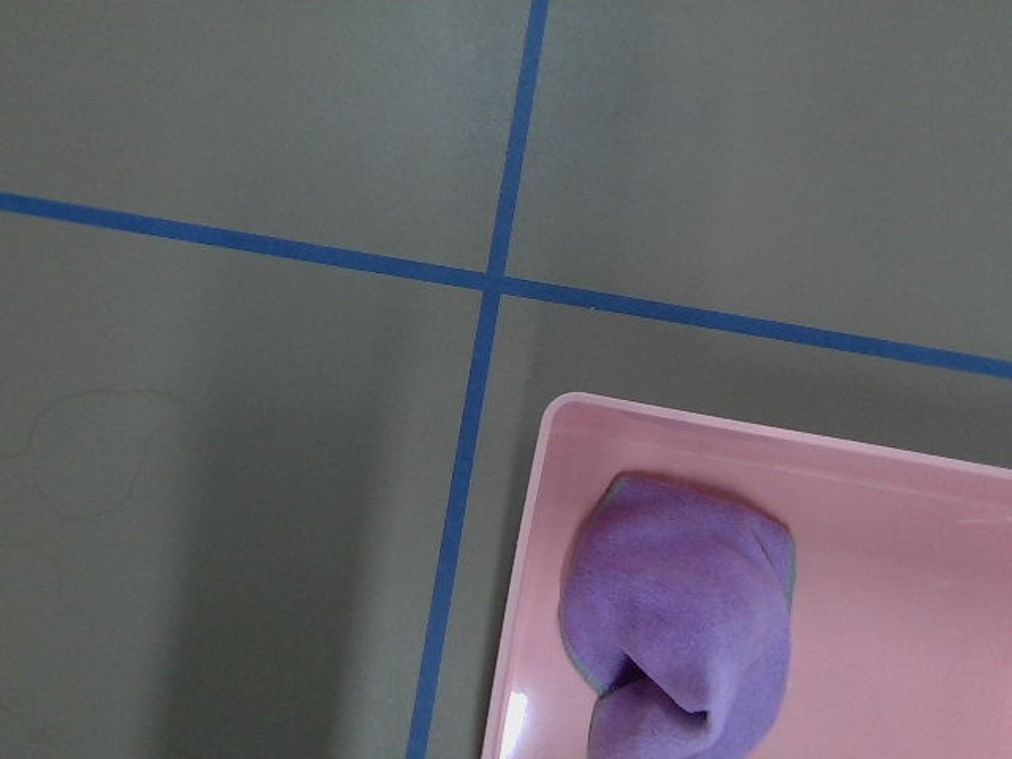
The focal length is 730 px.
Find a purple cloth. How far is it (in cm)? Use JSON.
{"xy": [675, 589], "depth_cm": 33.1}
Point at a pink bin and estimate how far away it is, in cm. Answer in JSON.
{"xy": [902, 628], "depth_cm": 39.8}
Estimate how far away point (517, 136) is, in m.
0.418
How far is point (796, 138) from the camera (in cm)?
42.7
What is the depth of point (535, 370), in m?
0.405
